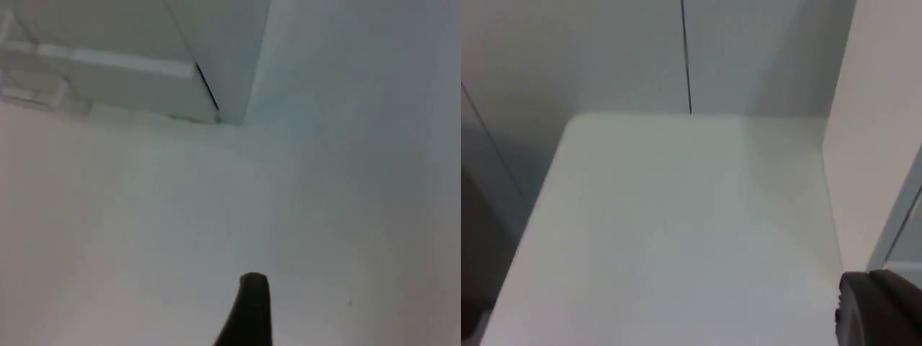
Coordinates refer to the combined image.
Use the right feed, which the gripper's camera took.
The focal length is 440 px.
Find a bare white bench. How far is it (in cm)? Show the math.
Location: (678, 239)
Edges: (526, 229), (834, 229)
Span in pixels = 834 − 526 = 308 px
Real span ≈ 42.7 cm
Distance = focal length × real span / span in pixels = 440 × 42.7 / 308 = 61.0 cm
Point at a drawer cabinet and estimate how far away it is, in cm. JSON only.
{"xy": [875, 129], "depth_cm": 44.7}
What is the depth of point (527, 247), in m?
0.61
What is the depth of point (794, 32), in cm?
63.8
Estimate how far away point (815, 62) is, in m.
0.67
